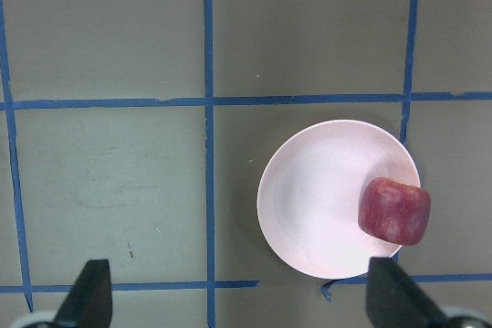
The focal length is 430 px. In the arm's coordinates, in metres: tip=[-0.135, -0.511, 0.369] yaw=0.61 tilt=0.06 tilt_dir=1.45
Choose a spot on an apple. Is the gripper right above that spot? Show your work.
Apple: pixel (393, 211)
Spot straight below the gripper: (212, 147)
Gap right in the picture ≈ 0.197 m
Gap up in the picture ≈ -0.066 m
Picture right, in the arm's axes = (cos(yaw), sin(yaw)) = (cos(0.61), sin(0.61)) = (0.820, 0.573)
Picture up, in the arm's axes = (-sin(yaw), cos(yaw)) = (-0.573, 0.820)
Move = gap right · picture right + gap up · picture up = 0.197 · (0.820, 0.573) + (-0.066) · (-0.573, 0.820) = (0.199, 0.059) m
New position = tip + move = (-0.135, -0.511) + (0.199, 0.059) = (0.064, -0.452) m
Distance to move = √(0.199² + 0.059²) = 0.208 m
Lined up (within 0.02 m)? 0.208 ≥ 0.02, so no
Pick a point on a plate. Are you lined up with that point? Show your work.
Plate: pixel (314, 199)
Spot straight below the gripper: (212, 147)
Gap right in the picture ≈ 0.127 m
Gap up in the picture ≈ -0.068 m
Picture right, in the arm's axes = (cos(yaw), sin(yaw)) = (cos(0.61), sin(0.61)) = (0.820, 0.573)
Picture up, in the arm's axes = (-sin(yaw), cos(yaw)) = (-0.573, 0.820)
Move = gap right · picture right + gap up · picture up = 0.127 · (0.820, 0.573) + (-0.068) · (-0.573, 0.820) = (0.143, 0.017) m
New position = tip + move = (-0.135, -0.511) + (0.143, 0.017) = (0.008, -0.494) m
Distance to move = √(0.143² + 0.017²) = 0.144 m
Lined up (within 0.02 m)? 0.144 ≥ 0.02, so no
